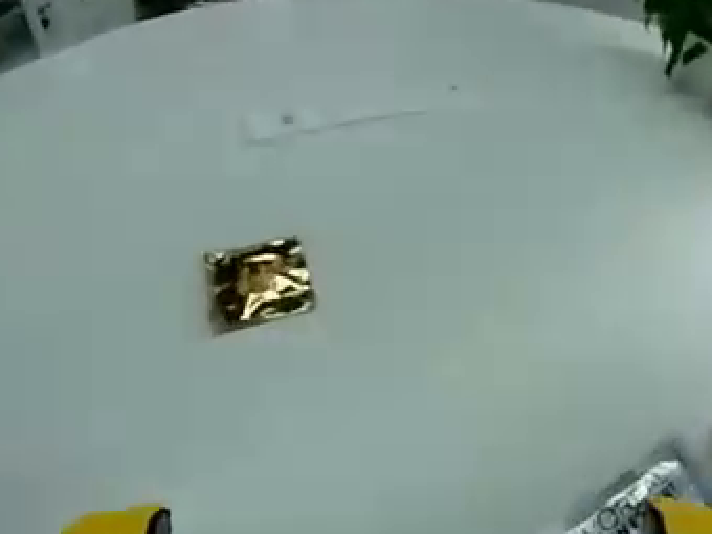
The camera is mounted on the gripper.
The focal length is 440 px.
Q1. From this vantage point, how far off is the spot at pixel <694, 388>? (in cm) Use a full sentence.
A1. The range from the camera to the spot at pixel <694, 388> is 22.0 cm.

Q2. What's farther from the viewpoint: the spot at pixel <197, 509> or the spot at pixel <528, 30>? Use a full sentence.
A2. Out of the spot at pixel <197, 509> and the spot at pixel <528, 30>, the one further from the camera is the spot at pixel <528, 30>.

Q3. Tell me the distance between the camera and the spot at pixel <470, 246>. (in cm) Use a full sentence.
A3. From the lens, the spot at pixel <470, 246> is about 29.7 cm away.

